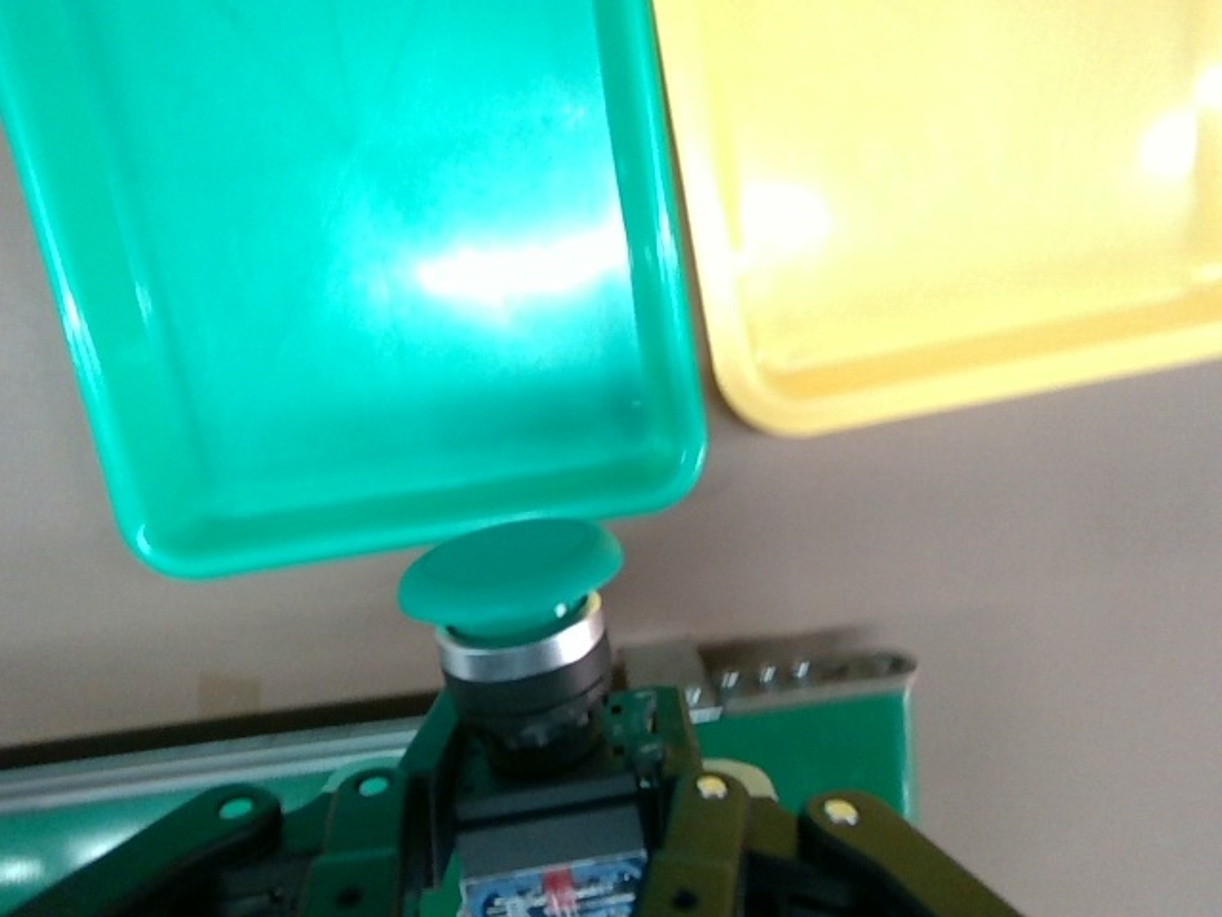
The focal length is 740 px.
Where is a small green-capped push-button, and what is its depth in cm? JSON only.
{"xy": [514, 577], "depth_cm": 13.2}
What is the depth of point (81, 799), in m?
0.287
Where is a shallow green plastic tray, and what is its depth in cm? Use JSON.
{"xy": [382, 287], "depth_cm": 31.9}
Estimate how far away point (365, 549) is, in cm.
31.8
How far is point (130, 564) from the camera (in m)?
0.341
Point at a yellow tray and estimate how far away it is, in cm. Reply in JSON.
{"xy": [953, 211], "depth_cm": 32.1}
